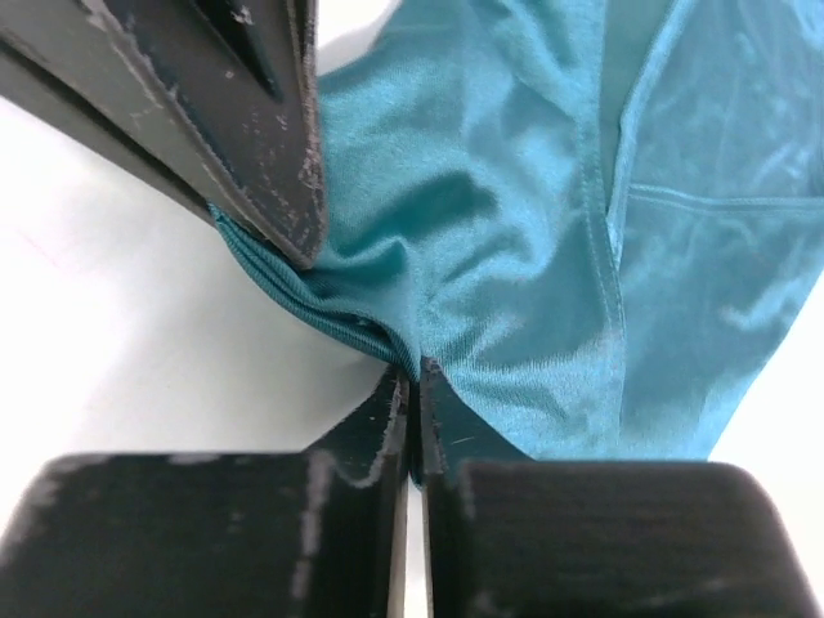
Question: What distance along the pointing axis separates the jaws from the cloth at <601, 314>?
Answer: It's 2.8 centimeters.

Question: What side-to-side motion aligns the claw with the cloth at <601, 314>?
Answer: 6.5 centimeters to the right.

